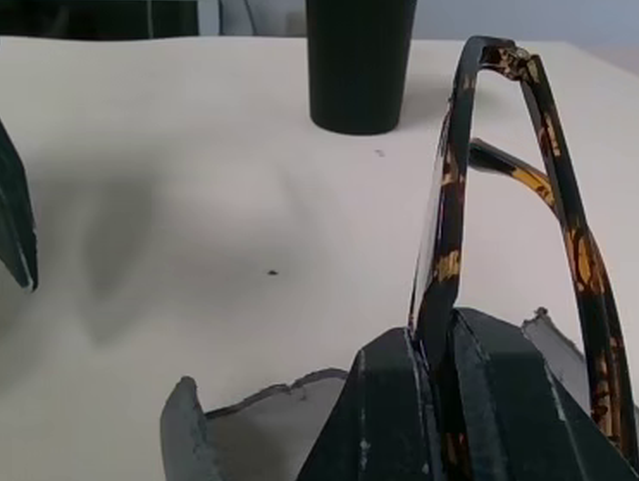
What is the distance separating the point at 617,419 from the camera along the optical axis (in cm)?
9.2

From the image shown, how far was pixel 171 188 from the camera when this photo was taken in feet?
1.12

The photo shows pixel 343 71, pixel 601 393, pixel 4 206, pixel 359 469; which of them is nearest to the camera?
pixel 359 469

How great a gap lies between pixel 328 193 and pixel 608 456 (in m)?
0.29

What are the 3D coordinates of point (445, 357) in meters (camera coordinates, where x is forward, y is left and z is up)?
(0.083, -0.016, -0.015)

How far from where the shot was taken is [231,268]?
0.907 feet

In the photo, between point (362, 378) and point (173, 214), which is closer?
point (362, 378)

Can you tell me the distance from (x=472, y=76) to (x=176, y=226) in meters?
0.22

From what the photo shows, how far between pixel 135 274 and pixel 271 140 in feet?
0.54

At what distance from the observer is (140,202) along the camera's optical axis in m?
0.33

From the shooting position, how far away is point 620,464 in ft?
0.20

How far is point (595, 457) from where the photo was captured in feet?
0.20

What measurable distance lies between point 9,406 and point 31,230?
0.174 feet

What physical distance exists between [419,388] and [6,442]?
15.8 centimetres

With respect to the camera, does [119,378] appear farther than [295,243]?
No

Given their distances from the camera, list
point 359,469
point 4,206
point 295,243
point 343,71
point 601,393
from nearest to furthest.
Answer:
1. point 359,469
2. point 601,393
3. point 4,206
4. point 295,243
5. point 343,71

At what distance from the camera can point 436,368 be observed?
3.31 inches

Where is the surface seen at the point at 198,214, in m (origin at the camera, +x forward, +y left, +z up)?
(0.318, 0.055, 0.011)

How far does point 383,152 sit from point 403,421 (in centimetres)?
34.1

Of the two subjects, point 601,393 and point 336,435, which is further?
point 601,393

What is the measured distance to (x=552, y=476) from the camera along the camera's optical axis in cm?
5.9

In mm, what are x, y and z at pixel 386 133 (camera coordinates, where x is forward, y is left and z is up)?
(427, -42, 66)

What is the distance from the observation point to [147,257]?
283 mm
